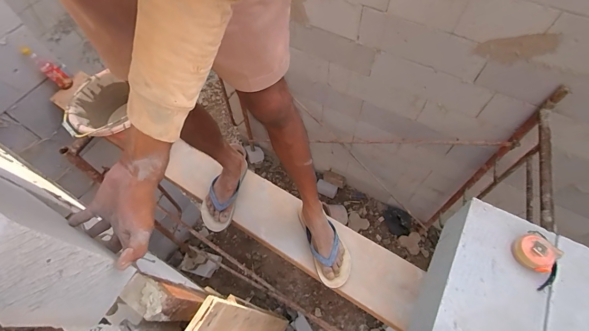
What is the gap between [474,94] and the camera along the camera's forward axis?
1371 mm

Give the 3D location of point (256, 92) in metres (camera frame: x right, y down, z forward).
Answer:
(-0.071, -0.137, 0.553)

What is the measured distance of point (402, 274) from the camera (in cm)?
84.5

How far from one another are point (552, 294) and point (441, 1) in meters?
1.099

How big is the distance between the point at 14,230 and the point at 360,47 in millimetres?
1594

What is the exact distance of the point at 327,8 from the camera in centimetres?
150.3

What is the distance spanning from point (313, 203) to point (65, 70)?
4.024 ft

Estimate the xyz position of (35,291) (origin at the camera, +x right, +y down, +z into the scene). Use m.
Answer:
(-0.238, 0.115, 0.271)

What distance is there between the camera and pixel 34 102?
123.4 centimetres

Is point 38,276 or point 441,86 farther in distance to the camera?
point 441,86

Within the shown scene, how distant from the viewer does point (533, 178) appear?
3.584 ft

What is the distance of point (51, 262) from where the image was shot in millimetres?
278

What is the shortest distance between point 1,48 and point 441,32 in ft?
5.670

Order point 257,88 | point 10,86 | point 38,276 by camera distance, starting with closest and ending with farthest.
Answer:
1. point 38,276
2. point 257,88
3. point 10,86

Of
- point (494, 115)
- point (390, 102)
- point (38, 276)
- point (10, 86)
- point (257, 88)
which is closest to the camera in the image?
point (38, 276)

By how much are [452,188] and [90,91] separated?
2043 mm

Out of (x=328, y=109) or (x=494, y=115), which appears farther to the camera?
(x=328, y=109)

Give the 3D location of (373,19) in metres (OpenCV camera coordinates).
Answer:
(0.379, -0.697, 1.412)

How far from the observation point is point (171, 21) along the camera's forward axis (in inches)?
11.57

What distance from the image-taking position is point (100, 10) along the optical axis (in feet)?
1.414

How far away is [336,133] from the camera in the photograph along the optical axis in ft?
7.018

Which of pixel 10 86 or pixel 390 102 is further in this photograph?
pixel 390 102

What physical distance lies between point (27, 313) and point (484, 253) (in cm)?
81.4
